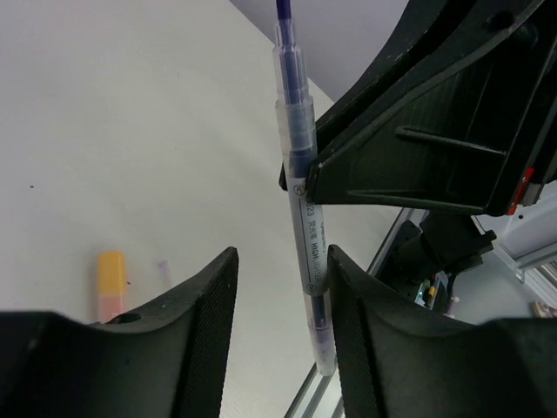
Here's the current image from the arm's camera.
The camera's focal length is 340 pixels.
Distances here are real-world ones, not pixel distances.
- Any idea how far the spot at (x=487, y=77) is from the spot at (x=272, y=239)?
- I get 35cm.
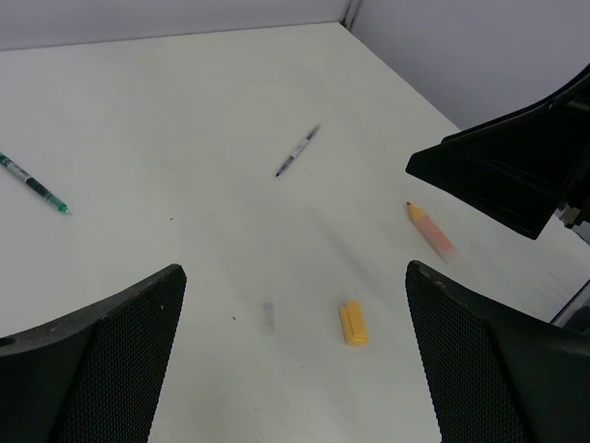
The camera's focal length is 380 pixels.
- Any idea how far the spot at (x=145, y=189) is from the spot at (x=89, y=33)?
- I get 34cm.
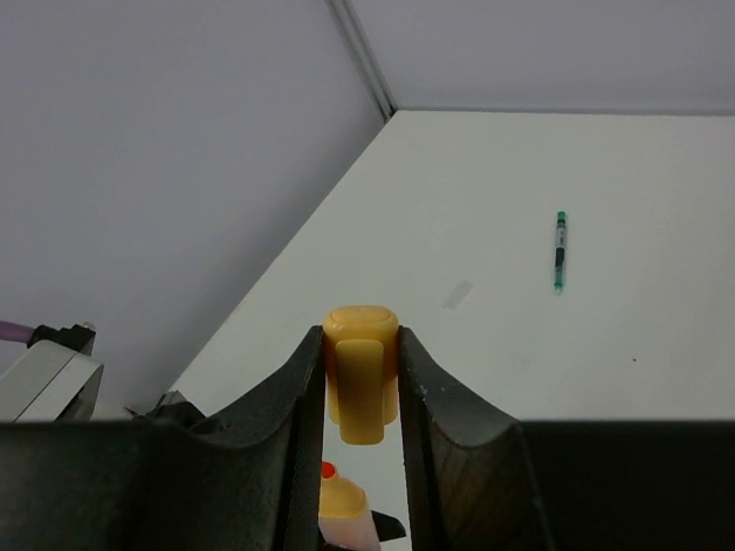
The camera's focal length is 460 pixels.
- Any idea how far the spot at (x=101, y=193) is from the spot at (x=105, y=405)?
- I get 31cm.
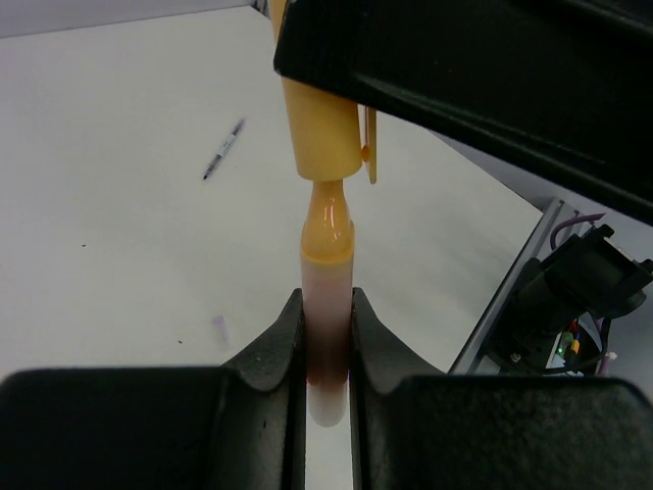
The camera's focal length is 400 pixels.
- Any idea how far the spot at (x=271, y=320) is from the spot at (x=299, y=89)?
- I get 34cm.
